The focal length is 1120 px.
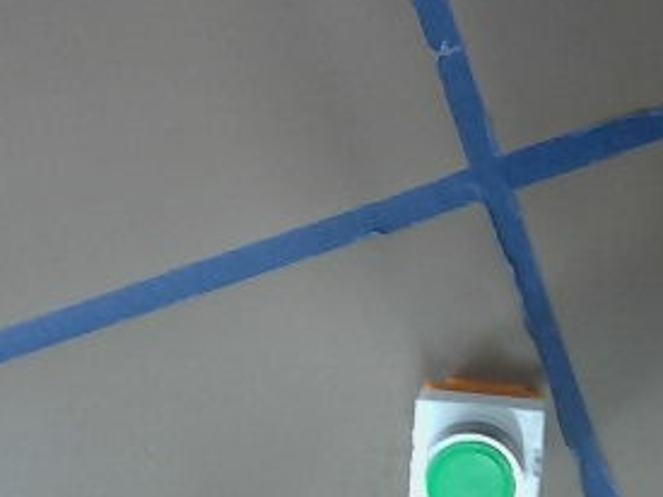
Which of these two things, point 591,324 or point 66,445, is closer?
point 591,324

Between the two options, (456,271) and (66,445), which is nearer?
(456,271)

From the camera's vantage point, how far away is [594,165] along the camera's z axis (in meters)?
0.28

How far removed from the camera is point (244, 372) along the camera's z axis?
12.10 inches

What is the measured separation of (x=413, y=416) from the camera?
11.81 inches

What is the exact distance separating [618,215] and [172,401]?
13.0cm

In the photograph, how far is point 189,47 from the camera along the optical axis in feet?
0.99

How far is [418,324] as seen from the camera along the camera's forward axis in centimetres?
29.7

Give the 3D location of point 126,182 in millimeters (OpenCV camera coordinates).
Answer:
(-53, -17, 308)

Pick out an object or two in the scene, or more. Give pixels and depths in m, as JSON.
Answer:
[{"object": "button", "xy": [471, 481], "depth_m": 0.273}]

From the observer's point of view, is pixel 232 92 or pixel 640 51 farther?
pixel 232 92

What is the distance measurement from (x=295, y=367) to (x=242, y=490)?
38 mm

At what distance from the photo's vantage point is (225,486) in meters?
0.31

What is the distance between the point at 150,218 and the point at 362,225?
56mm

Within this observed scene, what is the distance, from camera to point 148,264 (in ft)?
1.01

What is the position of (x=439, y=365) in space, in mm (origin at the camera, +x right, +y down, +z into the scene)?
(29, 31, 297)

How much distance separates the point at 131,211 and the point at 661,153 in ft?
0.46

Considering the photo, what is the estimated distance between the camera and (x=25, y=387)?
1.048 ft
